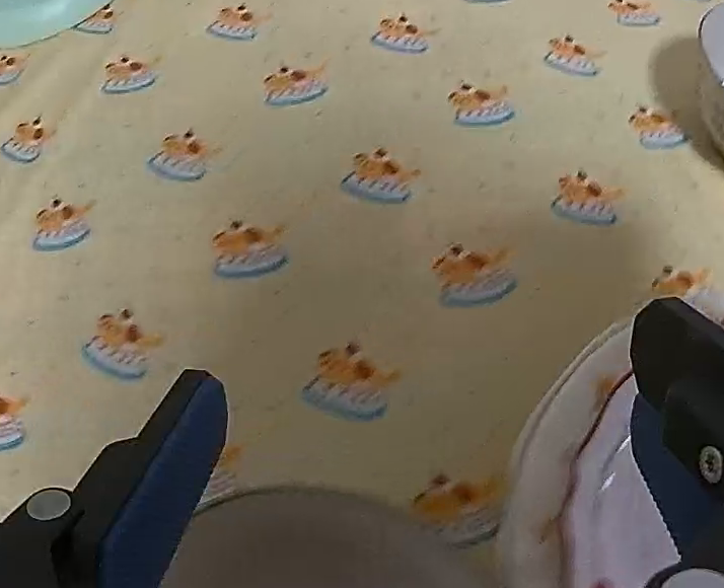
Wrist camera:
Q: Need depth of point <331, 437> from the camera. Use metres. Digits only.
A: 0.273
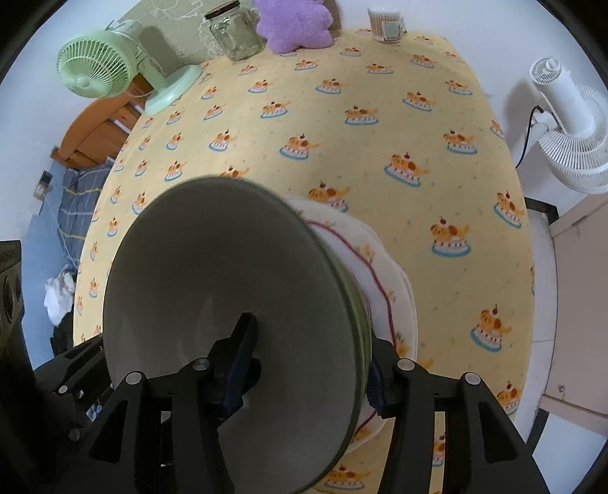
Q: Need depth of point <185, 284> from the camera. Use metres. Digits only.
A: 0.112
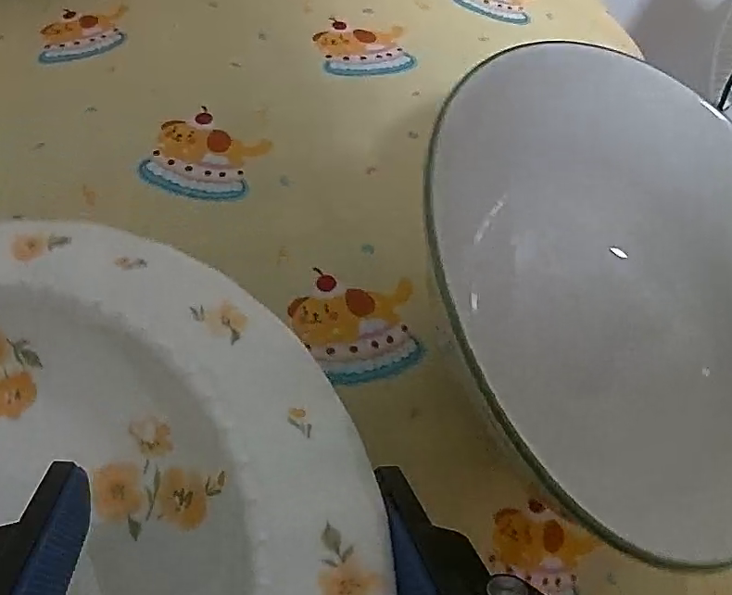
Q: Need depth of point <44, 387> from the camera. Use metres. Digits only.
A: 0.124
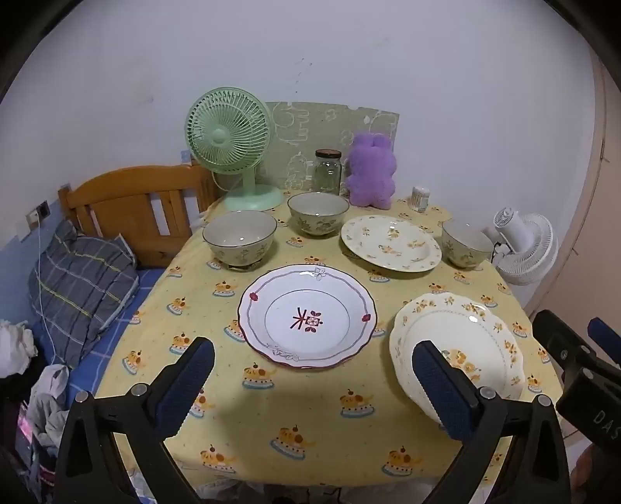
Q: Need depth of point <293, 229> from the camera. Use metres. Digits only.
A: 0.515
